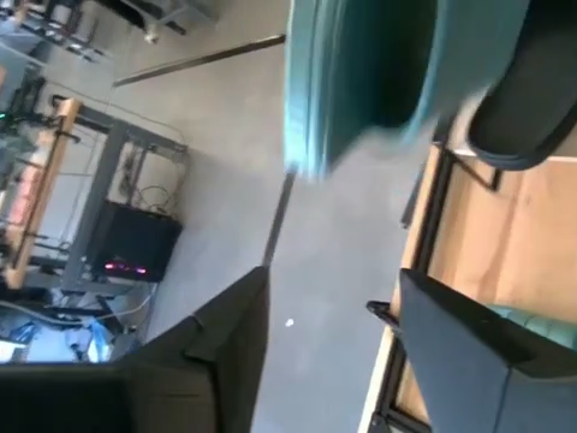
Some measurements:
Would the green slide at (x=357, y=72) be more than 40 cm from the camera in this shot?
No

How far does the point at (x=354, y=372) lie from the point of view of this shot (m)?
1.652 m

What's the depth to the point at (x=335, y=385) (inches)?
66.8 in

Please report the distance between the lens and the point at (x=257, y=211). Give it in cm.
238.1 cm

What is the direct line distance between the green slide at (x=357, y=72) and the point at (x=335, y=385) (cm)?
173.2 cm

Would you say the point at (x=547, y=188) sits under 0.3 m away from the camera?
No

